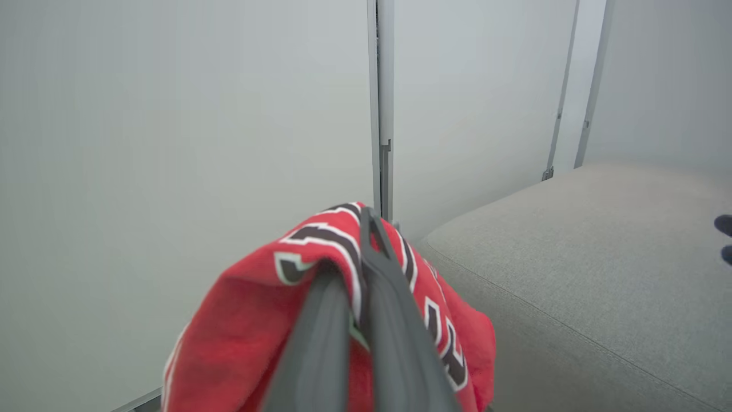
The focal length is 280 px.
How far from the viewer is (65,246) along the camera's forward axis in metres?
0.431

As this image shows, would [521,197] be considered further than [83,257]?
Yes

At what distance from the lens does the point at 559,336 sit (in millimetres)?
369

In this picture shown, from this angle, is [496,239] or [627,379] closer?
[627,379]

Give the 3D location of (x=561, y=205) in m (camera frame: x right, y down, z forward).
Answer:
(0.446, 0.019, 0.632)

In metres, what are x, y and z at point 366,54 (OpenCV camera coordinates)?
(0.001, -0.342, 0.667)

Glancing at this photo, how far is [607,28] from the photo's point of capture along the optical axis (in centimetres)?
106.0

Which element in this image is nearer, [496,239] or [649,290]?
[649,290]

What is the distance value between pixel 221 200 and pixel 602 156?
4.864 feet

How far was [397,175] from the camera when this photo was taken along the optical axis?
844 millimetres

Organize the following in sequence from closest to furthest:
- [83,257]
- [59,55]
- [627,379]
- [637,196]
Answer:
[627,379]
[59,55]
[83,257]
[637,196]

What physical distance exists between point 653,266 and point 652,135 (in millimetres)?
965

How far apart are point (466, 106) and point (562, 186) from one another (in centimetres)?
38.3

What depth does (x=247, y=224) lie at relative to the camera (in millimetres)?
609

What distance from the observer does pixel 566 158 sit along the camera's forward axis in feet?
4.411

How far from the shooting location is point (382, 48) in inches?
27.28

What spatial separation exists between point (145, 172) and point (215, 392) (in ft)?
1.726

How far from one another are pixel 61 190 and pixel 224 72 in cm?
32.0

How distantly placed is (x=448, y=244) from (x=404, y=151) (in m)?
0.356

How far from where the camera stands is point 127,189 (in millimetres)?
464

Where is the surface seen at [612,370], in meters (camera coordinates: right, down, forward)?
(0.294, 0.208, 0.319)

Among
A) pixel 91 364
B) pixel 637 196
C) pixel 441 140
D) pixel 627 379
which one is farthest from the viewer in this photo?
pixel 441 140

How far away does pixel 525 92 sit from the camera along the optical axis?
1.119 m
